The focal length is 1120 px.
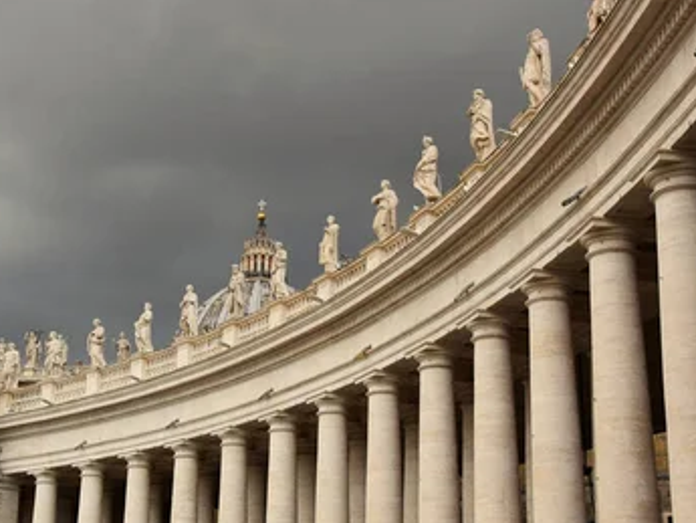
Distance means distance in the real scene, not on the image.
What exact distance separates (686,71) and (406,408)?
2670cm

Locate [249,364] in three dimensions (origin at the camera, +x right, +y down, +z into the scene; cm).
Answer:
(-478, 497, 5363)

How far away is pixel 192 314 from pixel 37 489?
14799 millimetres

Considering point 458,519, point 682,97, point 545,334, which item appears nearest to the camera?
point 682,97

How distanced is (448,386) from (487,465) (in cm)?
514

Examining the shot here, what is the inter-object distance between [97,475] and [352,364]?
24353 mm

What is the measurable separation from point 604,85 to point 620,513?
411 inches

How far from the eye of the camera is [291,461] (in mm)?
49832

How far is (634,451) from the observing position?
27.3 m

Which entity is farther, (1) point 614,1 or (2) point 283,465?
(2) point 283,465

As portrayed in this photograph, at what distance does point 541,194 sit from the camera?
3285 cm

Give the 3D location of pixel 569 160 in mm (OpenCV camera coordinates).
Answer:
(6029, -2732, 31006)

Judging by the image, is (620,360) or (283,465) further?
(283,465)

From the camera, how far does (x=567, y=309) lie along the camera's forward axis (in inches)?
1290

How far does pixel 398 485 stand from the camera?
4221cm

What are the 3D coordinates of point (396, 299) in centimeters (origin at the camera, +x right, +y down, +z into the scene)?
(183, 147, 4256)

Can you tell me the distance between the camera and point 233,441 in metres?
54.3

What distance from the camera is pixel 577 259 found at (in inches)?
1250

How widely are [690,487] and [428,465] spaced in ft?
52.8

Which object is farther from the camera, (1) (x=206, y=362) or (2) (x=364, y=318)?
(1) (x=206, y=362)

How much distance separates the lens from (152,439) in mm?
60298

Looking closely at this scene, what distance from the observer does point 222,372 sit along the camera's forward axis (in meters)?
55.5

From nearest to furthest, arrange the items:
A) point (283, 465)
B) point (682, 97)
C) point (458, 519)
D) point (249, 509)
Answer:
point (682, 97), point (458, 519), point (283, 465), point (249, 509)
